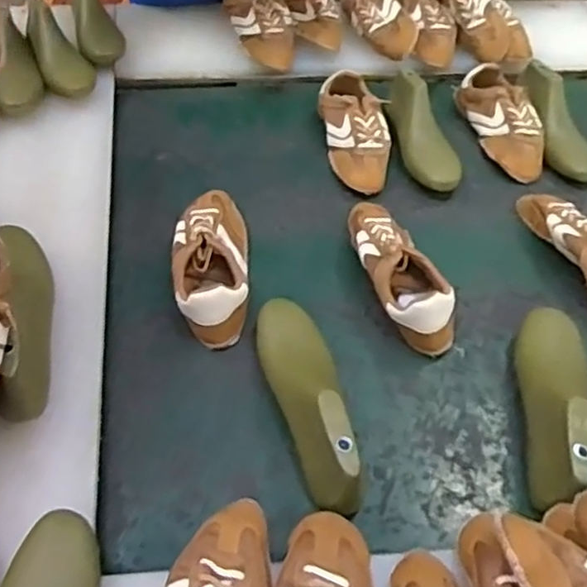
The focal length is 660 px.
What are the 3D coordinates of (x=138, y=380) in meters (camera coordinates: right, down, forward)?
(-0.188, 0.103, 0.792)

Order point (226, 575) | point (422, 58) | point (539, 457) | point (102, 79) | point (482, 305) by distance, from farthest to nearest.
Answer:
point (422, 58), point (102, 79), point (482, 305), point (539, 457), point (226, 575)

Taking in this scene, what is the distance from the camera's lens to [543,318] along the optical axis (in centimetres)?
88.1

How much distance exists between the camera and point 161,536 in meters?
0.69

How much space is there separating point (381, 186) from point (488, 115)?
26.1cm

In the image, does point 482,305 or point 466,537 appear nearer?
point 466,537

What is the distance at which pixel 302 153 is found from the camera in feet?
3.58

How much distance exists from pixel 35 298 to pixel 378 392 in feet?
1.40

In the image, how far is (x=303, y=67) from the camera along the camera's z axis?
1.18m

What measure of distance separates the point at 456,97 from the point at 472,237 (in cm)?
33.3

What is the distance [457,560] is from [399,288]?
0.35m

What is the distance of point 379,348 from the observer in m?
0.86

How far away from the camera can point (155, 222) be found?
94.5 centimetres

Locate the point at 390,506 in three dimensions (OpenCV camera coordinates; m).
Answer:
(0.099, 0.222, 0.743)

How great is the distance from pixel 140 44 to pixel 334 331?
0.67 meters

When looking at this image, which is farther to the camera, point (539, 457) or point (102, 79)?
point (102, 79)

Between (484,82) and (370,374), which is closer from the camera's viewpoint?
(370,374)

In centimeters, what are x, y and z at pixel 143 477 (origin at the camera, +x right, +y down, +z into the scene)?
(-16.4, 19.7, 72.6)

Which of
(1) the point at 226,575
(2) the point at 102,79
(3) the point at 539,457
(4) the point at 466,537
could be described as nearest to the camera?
(1) the point at 226,575

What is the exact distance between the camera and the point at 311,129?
1.13 metres

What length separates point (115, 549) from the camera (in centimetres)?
66.5

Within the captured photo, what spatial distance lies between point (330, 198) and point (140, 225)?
0.30 meters

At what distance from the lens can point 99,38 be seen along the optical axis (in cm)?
111.2
